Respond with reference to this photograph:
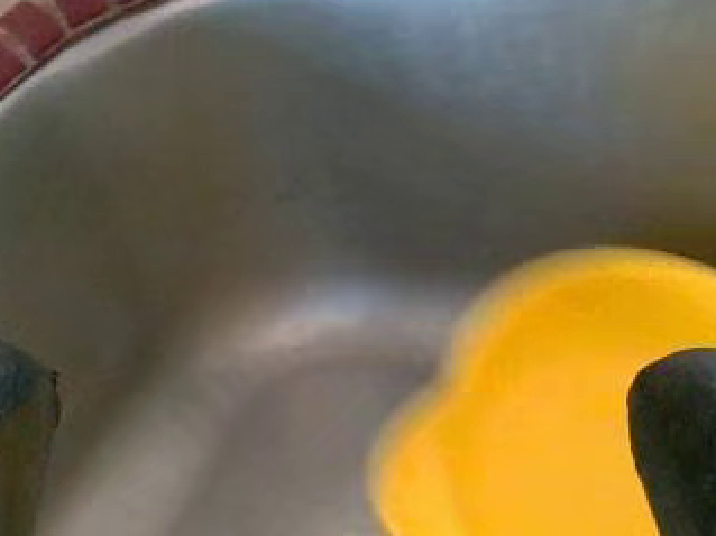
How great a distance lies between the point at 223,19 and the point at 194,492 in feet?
0.53

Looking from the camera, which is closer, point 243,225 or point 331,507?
point 331,507

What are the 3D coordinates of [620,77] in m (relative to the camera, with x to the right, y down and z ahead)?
(0.072, -0.053, 0.258)

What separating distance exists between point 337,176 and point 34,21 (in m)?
0.11

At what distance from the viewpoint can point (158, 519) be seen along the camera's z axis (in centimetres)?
30.5

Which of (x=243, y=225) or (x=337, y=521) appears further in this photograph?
(x=243, y=225)

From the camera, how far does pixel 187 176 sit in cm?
32.3

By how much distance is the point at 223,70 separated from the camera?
0.30 meters

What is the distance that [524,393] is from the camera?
25.4cm

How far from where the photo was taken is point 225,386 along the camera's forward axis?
1.110 ft

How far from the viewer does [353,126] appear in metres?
0.30

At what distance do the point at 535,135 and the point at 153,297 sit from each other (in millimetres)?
150

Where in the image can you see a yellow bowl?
(560,436)

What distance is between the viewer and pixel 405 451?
0.821 ft

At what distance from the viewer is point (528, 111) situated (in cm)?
27.7

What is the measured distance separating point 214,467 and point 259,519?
29 millimetres

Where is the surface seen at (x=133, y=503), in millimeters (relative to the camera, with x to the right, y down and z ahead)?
(-80, 84, 309)
